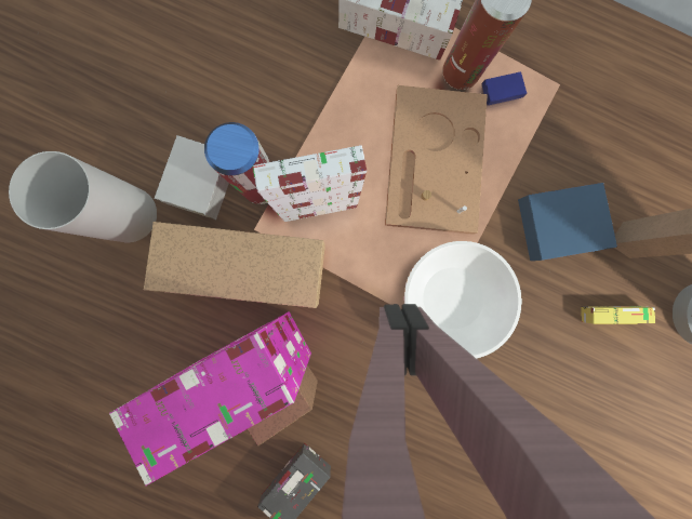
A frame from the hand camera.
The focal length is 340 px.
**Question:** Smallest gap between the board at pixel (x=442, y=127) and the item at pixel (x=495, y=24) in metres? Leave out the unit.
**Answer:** 0.007

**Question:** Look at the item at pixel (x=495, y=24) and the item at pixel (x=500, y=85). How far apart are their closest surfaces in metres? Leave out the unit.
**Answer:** 0.007

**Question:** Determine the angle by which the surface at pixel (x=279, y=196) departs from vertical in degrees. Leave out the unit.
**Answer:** 0

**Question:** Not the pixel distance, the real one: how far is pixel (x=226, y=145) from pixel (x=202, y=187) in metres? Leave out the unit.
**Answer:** 0.118

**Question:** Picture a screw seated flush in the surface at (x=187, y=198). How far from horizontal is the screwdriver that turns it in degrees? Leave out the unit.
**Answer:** 90

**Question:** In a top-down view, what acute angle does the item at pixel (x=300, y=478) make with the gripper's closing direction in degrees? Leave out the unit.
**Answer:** 49

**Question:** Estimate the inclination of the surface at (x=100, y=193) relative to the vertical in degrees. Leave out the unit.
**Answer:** 0

